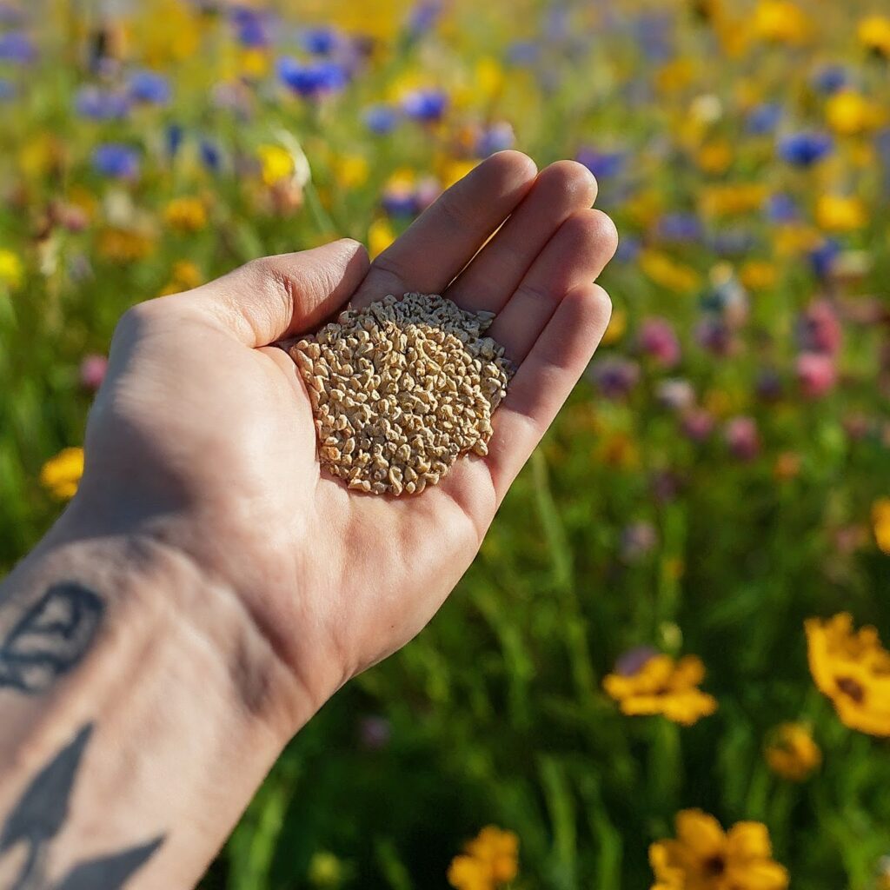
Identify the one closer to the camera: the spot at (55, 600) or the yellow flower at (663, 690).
The spot at (55, 600) is nearer.
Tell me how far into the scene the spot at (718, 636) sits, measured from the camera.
Estimated at 69.6 cm.
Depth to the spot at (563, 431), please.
About 78.3 cm from the camera.
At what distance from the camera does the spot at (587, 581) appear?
The spot at (587, 581) sits about 72.1 cm away.
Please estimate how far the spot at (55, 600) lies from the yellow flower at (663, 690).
They're about 24.6 cm apart.
